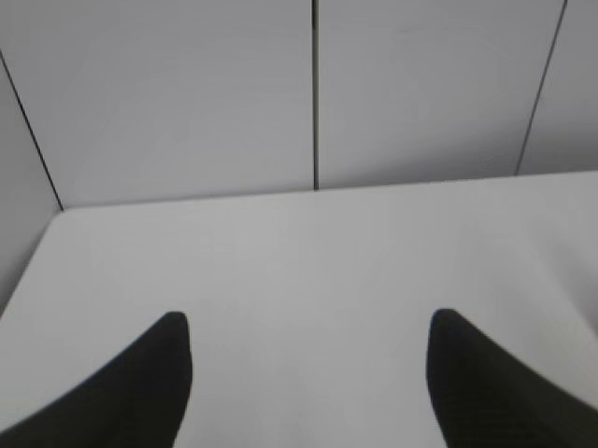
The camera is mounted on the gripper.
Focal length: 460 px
Q: distance from camera to pixel (362,47)?
A) 132.9 centimetres
B) 62.1 centimetres
A: B) 62.1 centimetres
Q: distance from camera to pixel (479,333)?
A) 19.8 centimetres
B) 10.3 centimetres
A: B) 10.3 centimetres
Q: distance from camera to pixel (430,315)?
A) 14.5 centimetres
B) 22.0 centimetres
C) 50.5 centimetres
D) 33.3 centimetres
A: C) 50.5 centimetres
Q: distance from camera to pixel (336,23)?
A) 27.9 centimetres
B) 59.9 centimetres
A: B) 59.9 centimetres
Q: distance from camera to pixel (172,304)?
A) 232.0 centimetres
B) 110.2 centimetres
C) 52.4 centimetres
A: C) 52.4 centimetres
Q: distance from camera to pixel (477,84)?
A) 31.7 centimetres
B) 6.9 centimetres
C) 14.8 centimetres
D) 67.6 centimetres
A: D) 67.6 centimetres
